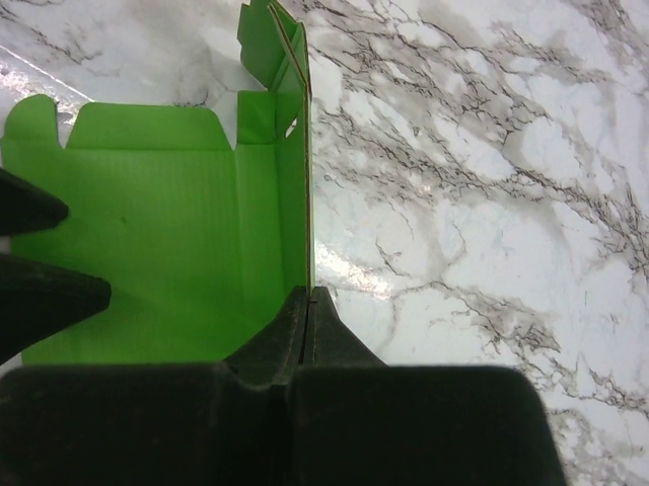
Seen from the camera, the surface at column 286, row 170 lies at a depth of 201 mm.
Of the surface at column 204, row 259 and the surface at column 585, row 226, the more remote from the camera is the surface at column 585, row 226.
Weighing the surface at column 490, row 64 against the surface at column 586, row 319 for camera distance, the nearer is the surface at column 490, row 64.
In the comparison between the surface at column 39, row 388 and the surface at column 581, row 321, the closer to the camera is the surface at column 39, row 388.
The direct distance between the surface at column 286, row 170 and the surface at column 581, row 321 works out to 274 mm.
The surface at column 39, row 388 and the surface at column 586, row 319 sit about 375 mm from each other.
Taking depth into account, the surface at column 585, row 226 and the surface at column 204, row 259 are 294 mm apart.
